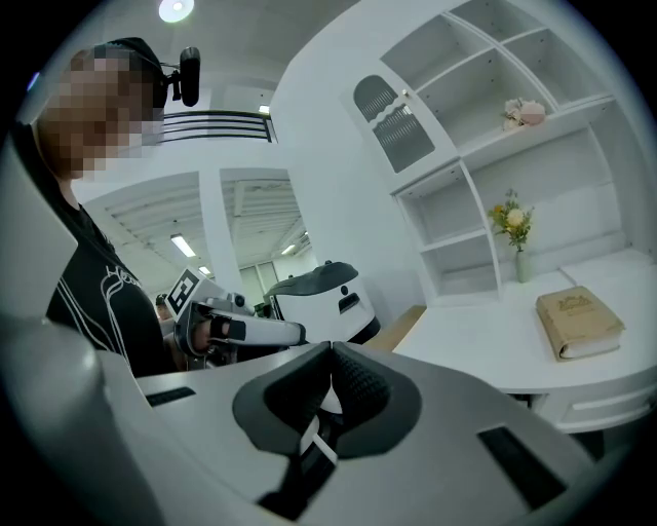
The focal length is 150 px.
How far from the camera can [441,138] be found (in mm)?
387

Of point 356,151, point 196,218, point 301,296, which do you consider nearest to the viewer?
point 301,296

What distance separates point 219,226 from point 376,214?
51.10 inches

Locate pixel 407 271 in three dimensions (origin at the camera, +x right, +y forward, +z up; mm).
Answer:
(479, 906, -59)

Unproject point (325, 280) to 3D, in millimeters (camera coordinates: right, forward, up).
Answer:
(-22, 803, -98)

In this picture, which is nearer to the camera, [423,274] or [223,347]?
[223,347]

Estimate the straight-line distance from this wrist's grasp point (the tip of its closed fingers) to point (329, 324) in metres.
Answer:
0.741

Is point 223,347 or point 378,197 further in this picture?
point 378,197

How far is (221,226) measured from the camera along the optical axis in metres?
1.184

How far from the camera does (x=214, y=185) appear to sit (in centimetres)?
119.4

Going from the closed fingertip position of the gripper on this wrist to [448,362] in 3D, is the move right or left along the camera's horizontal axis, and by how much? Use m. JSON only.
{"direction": "right", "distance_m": 0.297}

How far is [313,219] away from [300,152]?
2.593 feet

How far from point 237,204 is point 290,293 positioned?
6.714ft

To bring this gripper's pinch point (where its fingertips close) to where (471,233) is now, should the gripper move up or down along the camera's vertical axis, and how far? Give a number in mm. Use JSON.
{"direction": "up", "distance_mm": 154}

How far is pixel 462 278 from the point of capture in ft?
2.096

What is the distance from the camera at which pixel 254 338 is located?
5.45 inches

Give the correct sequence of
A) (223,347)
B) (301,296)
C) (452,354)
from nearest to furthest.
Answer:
1. (223,347)
2. (452,354)
3. (301,296)

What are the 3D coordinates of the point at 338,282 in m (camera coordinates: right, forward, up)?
(0.045, 0.847, -0.109)

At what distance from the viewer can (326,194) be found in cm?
132.2

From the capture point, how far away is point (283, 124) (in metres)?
1.600

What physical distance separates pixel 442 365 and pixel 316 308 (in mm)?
599

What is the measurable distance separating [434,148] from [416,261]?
45.3 centimetres

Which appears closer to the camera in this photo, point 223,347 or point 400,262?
point 223,347

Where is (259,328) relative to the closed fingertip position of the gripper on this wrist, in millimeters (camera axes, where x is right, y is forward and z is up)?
(-65, 36, -14)

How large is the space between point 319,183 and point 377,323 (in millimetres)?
1287

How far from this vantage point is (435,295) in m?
0.624

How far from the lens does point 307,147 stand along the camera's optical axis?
54.02 inches
